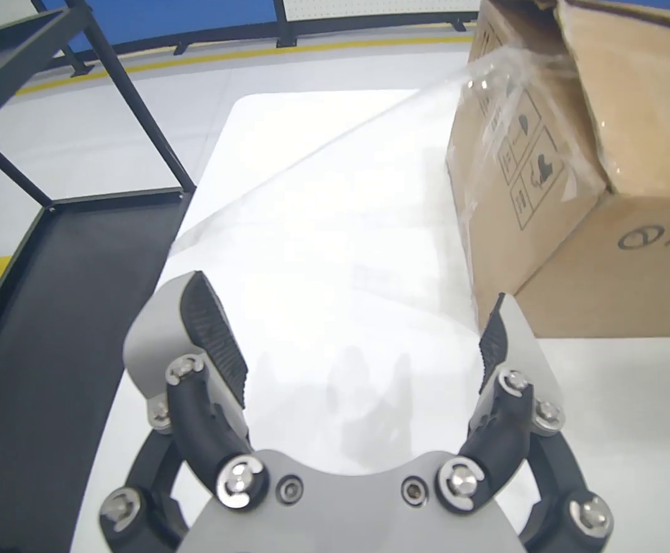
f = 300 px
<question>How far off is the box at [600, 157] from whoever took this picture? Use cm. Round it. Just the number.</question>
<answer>12</answer>
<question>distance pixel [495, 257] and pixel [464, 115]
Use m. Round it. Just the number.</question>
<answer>0.17</answer>
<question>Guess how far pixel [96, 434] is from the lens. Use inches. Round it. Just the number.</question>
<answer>17</answer>
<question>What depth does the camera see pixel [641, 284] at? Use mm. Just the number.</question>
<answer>159</answer>
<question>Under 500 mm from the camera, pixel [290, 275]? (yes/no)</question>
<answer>Yes</answer>
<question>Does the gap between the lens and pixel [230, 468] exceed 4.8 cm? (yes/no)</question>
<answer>Yes</answer>
